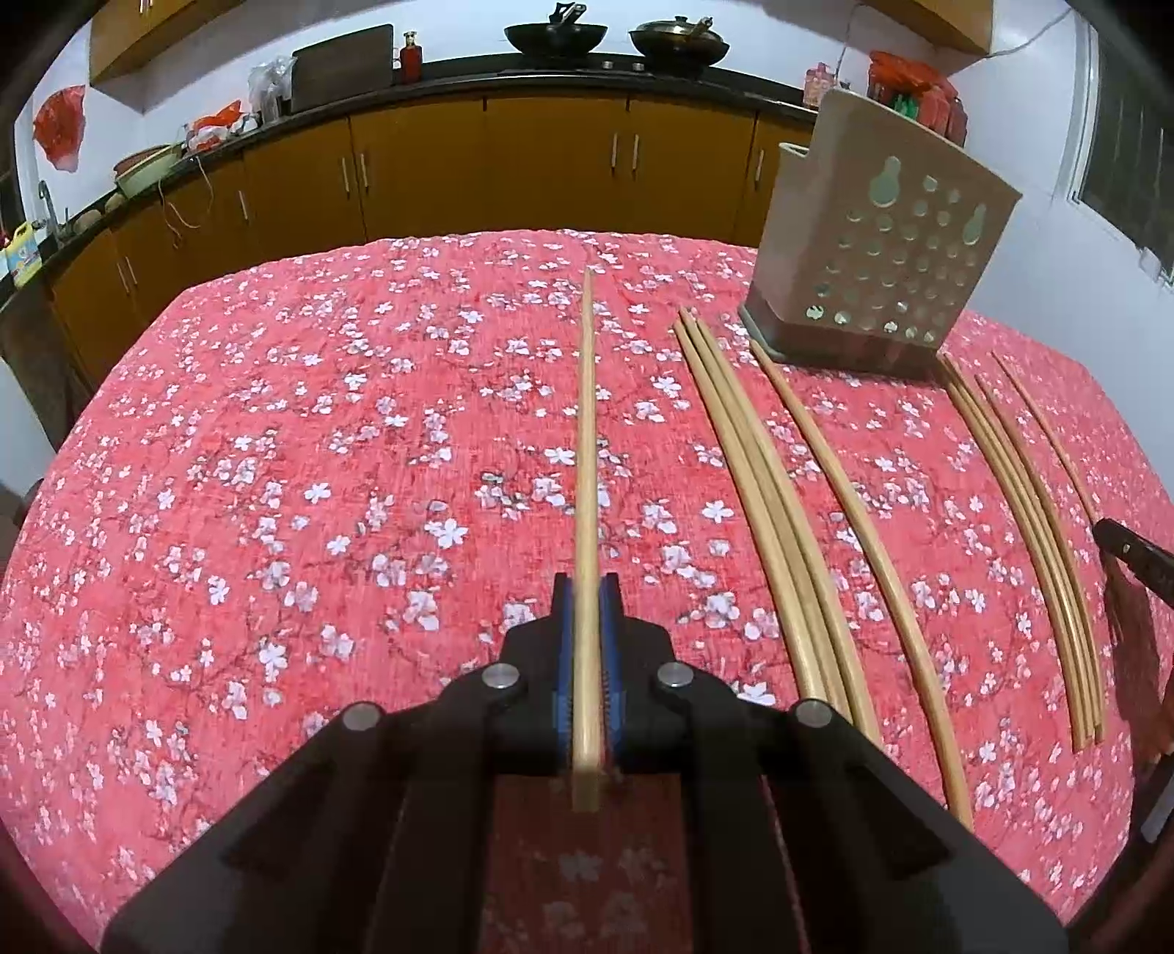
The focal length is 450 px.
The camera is 123 mm above the tabletop.
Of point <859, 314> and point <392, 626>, point <859, 314> is higher.
